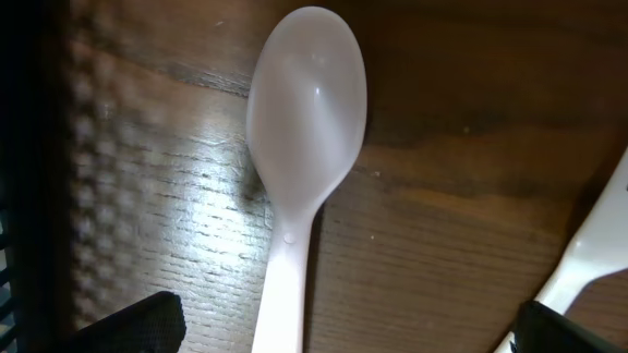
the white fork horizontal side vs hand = right
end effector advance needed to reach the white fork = 2.5 cm
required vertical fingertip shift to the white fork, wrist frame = up 1.5 cm
